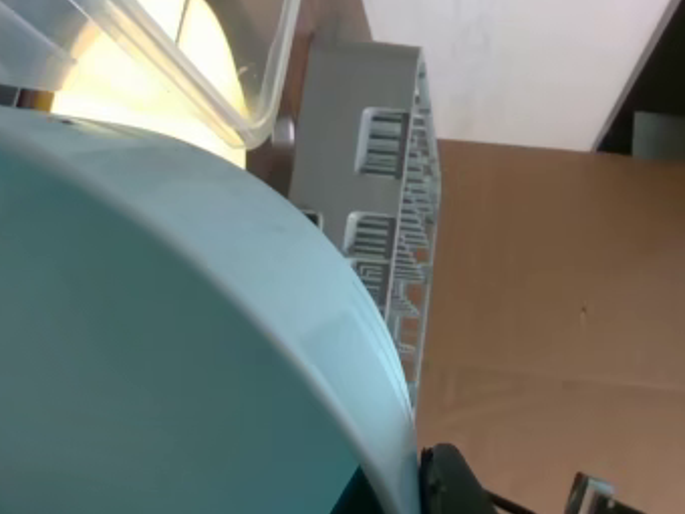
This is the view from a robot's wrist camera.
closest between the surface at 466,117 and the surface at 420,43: the surface at 420,43
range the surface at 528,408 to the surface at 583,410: 91 mm
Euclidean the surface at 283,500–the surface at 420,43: 807 mm
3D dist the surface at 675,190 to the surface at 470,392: 510 mm
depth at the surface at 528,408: 1091 mm
